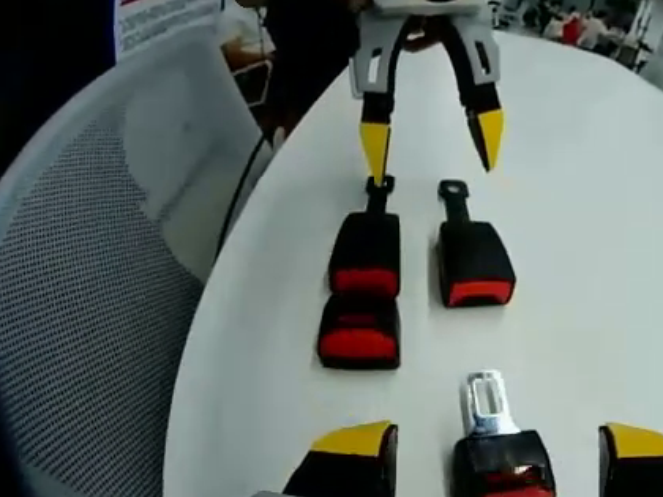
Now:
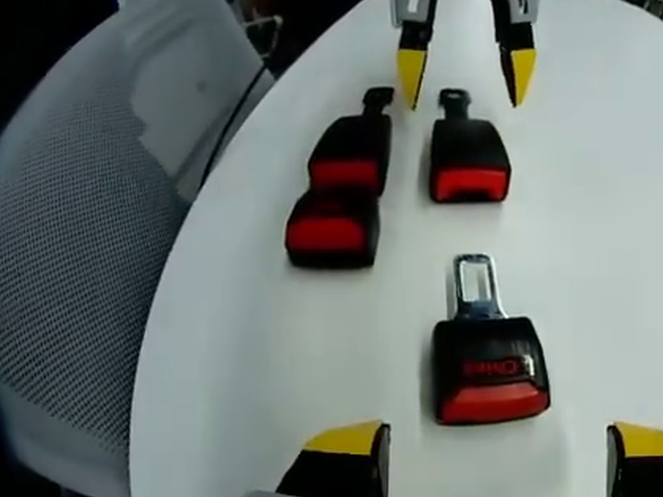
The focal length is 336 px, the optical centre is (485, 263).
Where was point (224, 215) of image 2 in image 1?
[241, 305]
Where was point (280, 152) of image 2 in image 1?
[290, 242]
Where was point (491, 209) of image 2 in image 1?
[496, 311]
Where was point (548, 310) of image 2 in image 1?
[549, 402]
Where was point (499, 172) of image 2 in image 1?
[505, 282]
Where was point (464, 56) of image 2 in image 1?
[459, 139]
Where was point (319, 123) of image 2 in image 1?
[328, 212]
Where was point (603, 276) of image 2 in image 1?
[594, 368]
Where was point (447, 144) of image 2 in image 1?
[455, 252]
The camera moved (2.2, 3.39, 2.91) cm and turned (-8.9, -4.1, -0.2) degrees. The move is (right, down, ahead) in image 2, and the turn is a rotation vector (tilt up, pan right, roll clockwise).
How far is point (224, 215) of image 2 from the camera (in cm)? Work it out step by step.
In image 1: (241, 305)
Lens distortion: too large to triangulate
Depth ≈ 19.2 cm
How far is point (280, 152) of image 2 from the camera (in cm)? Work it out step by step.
In image 1: (290, 242)
Lens distortion: too large to triangulate
Depth ≈ 23.3 cm
